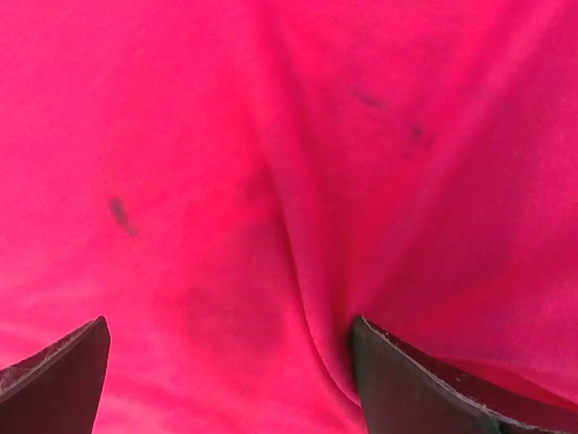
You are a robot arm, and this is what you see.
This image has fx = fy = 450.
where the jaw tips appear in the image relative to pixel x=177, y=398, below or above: Above.
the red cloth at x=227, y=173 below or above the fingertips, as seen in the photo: Above.
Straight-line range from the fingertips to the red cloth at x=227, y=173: 0.052 metres.
